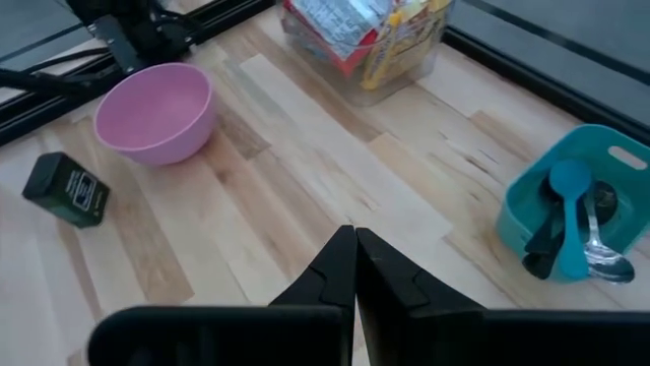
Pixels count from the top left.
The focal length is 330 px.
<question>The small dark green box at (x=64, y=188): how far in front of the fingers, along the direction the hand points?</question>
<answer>Ignoring sideways offset, the small dark green box at (x=64, y=188) is ahead of the fingertips along the gripper's pointing direction by 24 centimetres.</answer>
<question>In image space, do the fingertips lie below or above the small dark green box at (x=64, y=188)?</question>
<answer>In the photo, the fingertips are below the small dark green box at (x=64, y=188).</answer>
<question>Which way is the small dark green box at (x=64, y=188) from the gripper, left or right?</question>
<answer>Horizontally, the small dark green box at (x=64, y=188) is offset from the gripper to the left.</answer>
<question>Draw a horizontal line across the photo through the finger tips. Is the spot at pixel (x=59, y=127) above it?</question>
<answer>Yes.</answer>
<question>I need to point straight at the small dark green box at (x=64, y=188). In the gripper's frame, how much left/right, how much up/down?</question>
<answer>To line the gripper up with the small dark green box at (x=64, y=188) in its own frame, it should move 30 centimetres to the left and 8 centimetres down.</answer>
